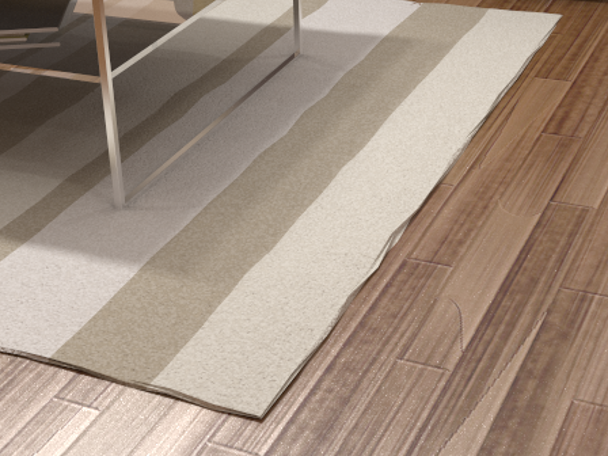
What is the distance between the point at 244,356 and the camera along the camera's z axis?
5.98 feet

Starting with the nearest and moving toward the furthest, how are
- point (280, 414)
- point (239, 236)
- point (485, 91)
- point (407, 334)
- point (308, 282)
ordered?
1. point (280, 414)
2. point (407, 334)
3. point (308, 282)
4. point (239, 236)
5. point (485, 91)

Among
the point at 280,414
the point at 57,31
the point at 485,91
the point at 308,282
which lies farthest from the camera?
the point at 485,91

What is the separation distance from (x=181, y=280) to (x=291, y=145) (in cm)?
55

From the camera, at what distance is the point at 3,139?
256 cm

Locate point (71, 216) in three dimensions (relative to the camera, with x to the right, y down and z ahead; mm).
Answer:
(-437, -22, 2233)

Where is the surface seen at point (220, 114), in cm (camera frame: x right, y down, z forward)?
(-18, -25, 263)

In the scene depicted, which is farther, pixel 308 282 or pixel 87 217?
pixel 87 217

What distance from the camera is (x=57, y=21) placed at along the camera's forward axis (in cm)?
236

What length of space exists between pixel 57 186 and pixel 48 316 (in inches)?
18.8

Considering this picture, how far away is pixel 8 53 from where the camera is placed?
226 cm

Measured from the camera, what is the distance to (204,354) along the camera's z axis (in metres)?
1.83

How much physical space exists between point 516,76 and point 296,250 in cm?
89

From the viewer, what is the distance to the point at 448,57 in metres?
2.88

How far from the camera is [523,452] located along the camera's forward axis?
1.64 meters

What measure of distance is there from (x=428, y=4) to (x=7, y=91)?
1.15 metres

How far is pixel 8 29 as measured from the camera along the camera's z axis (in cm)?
233

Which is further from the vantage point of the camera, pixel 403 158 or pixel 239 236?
pixel 403 158

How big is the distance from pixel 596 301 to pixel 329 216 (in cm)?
50

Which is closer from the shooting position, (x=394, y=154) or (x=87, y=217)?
(x=87, y=217)

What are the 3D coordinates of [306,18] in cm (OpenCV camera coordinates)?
(0, -55, 316)

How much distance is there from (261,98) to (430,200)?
1.95 ft

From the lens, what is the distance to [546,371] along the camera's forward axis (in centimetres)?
180
